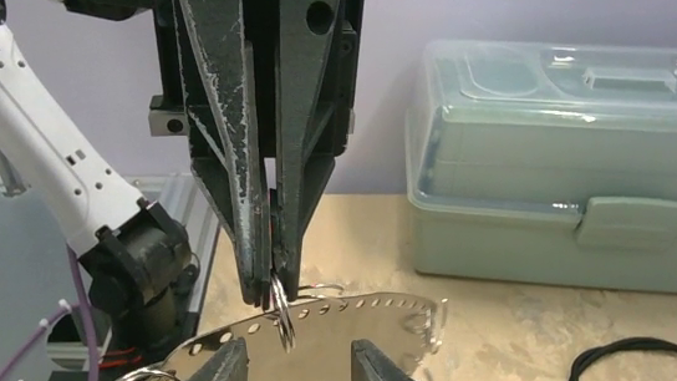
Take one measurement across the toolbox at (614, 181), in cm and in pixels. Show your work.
True size: about 26.4 cm
Opposite edges: (611, 288), (620, 48)
Apparent size = sqrt((620 - 611)^2 + (288 - 48)^2) = 240 px
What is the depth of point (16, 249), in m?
0.666
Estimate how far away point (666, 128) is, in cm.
48.3
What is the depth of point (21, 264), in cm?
64.4
